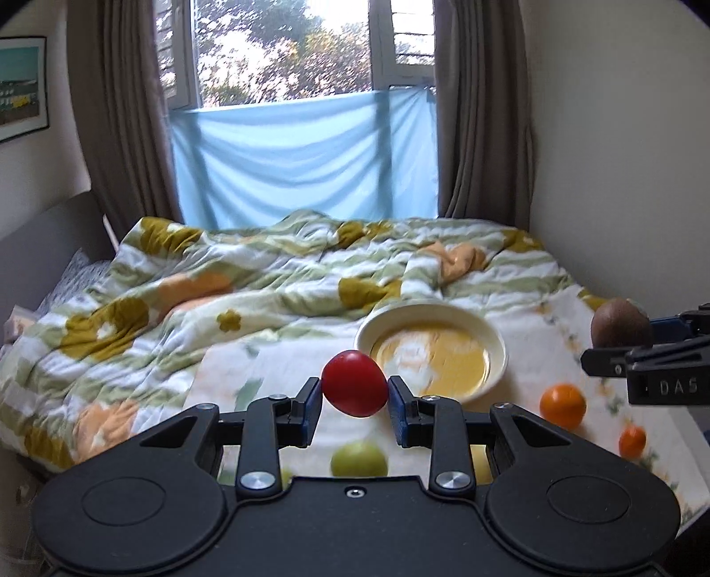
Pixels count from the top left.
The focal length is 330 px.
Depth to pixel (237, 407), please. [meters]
0.370 m.
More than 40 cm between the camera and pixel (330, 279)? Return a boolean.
True
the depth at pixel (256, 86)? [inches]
47.8 in.
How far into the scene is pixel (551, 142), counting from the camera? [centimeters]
103.3 cm.
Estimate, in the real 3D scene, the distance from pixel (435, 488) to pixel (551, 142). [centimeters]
143.0 cm.
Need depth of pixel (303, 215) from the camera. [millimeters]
1338 mm.
